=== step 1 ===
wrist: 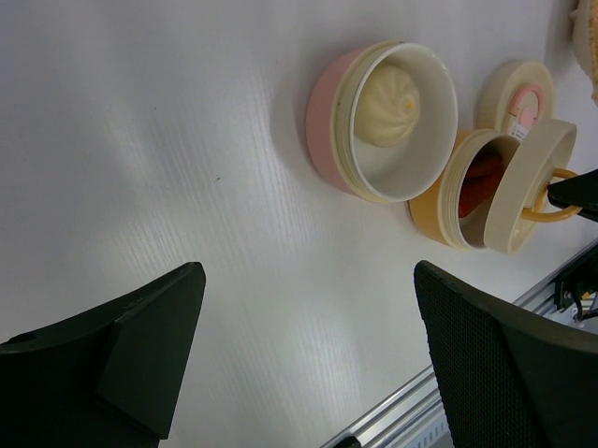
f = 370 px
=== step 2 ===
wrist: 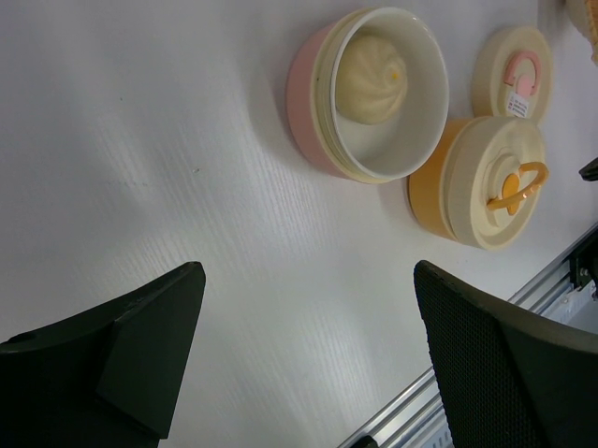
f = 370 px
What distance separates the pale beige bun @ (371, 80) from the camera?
Approx. 237 mm.
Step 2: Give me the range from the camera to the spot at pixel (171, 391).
Approx. 118 mm.
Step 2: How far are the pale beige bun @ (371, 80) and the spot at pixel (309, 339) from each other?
Approx. 211 mm.
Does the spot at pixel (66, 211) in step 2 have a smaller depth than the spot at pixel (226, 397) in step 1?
Yep.
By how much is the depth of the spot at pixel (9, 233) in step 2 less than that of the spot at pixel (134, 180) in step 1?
31 mm.
